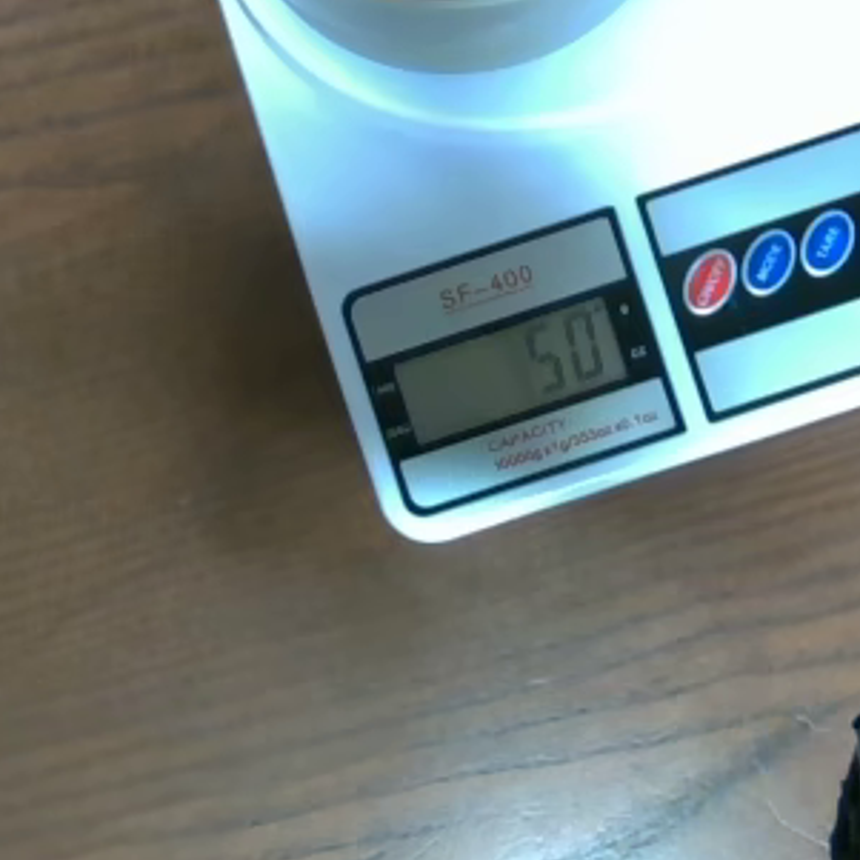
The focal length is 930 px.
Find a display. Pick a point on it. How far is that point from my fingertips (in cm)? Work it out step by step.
Where the fingertips would meet: pixel (401, 796), depth ≈ 9.5 cm
Display: pixel (547, 361), depth ≈ 21.7 cm
Ahead = object depth − fingertip depth = 21.7 − 9.5 = 12.2 cm
Right of the fingertips ≈ 3.3 cm
Down from the fingertips ≈ -5.9 cm
Distance = √(ahead² + right² + down²) = √(12.2² + 3.3² + (-5.9)²) = 13.9 cm
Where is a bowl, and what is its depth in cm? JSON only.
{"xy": [438, 35], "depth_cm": 18.2}
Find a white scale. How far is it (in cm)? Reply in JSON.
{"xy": [641, 241], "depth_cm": 21.6}
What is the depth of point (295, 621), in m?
0.23
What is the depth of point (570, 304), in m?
0.22
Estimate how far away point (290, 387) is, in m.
0.24
